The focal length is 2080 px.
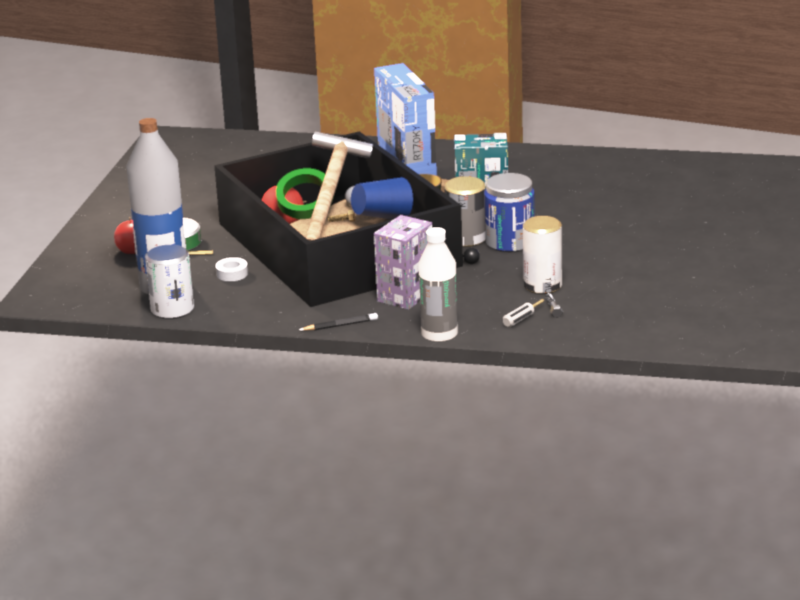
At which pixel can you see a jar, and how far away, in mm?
(507, 210), 3703 mm

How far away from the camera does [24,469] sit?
15.930 ft

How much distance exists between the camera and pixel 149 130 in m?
3.538

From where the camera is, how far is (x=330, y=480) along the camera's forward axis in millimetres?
4758

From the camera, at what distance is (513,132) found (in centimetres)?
578.1

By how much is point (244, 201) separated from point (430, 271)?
498 mm

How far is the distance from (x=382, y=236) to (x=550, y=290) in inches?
12.16

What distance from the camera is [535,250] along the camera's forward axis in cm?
355.5

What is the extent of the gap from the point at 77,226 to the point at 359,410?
1.291 metres

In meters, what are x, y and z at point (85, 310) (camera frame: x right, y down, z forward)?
(-0.545, 0.018, 3.610)

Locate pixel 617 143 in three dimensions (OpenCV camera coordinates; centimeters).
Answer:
(67.1, -48.3, 643.5)

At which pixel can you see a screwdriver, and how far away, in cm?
[519,314], 349.1 cm

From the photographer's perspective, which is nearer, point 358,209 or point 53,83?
point 358,209

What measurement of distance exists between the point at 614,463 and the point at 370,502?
1.879 ft

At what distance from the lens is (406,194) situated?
12.148 ft

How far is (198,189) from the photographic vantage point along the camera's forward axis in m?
4.052

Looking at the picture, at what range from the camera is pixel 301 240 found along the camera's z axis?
354.6 cm

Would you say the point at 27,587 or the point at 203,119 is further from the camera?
the point at 203,119

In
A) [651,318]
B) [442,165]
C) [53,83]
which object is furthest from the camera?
[53,83]
